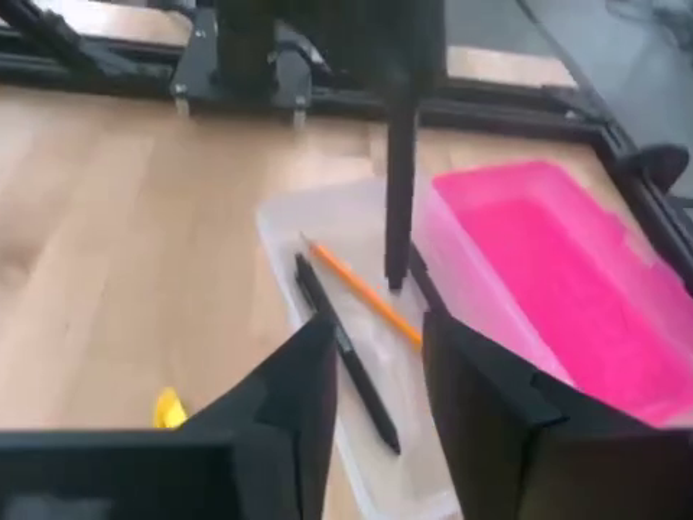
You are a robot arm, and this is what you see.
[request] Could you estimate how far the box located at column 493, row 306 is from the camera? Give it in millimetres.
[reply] 307
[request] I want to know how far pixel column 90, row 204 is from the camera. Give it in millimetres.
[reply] 339
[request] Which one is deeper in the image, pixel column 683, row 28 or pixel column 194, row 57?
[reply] pixel column 683, row 28
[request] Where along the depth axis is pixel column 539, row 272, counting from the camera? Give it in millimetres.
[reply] 362
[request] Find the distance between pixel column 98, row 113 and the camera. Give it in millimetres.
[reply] 407
